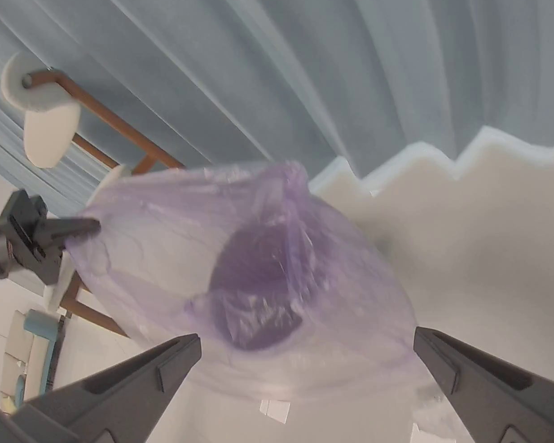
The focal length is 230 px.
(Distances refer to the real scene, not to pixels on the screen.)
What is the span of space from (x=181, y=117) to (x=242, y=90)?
0.660ft

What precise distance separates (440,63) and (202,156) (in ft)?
2.01

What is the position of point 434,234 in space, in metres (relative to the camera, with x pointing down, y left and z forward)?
(0.024, -0.309, 0.390)

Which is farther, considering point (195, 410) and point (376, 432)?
point (195, 410)

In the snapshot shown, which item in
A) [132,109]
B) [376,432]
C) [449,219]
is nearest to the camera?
[376,432]

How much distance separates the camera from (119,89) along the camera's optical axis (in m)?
0.57

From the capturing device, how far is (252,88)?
0.47 m

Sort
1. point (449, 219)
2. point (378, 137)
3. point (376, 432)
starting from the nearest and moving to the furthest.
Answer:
point (376, 432) → point (449, 219) → point (378, 137)

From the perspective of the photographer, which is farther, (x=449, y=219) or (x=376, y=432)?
(x=449, y=219)

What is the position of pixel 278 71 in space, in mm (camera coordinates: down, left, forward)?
(-328, 5, 458)

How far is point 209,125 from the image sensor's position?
60.1 centimetres

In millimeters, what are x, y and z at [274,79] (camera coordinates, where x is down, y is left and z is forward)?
(-313, 14, 467)

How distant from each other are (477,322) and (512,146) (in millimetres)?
391

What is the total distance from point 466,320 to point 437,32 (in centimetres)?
44.5

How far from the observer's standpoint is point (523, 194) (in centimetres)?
29.2

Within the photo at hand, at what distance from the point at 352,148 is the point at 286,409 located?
1.873 ft

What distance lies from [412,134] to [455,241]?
0.27 meters

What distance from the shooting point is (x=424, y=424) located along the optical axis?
21.8cm

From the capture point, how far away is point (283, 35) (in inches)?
11.89

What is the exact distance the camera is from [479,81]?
28.4 centimetres

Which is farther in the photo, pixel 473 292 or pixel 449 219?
pixel 449 219

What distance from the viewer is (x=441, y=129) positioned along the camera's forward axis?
371mm

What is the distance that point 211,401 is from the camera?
51.9 cm
